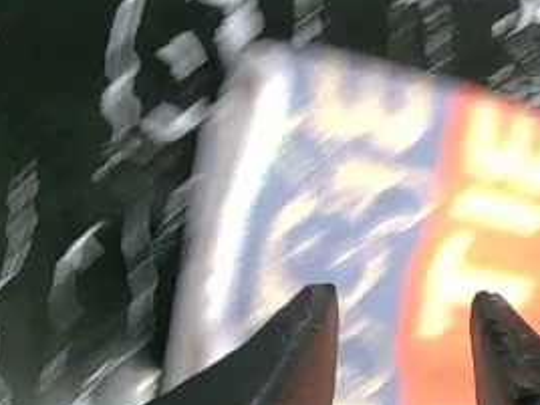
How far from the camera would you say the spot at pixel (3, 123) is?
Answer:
24 centimetres
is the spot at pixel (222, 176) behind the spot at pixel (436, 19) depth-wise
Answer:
nope
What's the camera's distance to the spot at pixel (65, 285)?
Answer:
24 centimetres
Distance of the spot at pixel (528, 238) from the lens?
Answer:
27 centimetres
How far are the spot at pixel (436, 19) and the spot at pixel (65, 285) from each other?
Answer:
15 centimetres
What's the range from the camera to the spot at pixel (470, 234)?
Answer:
26 centimetres
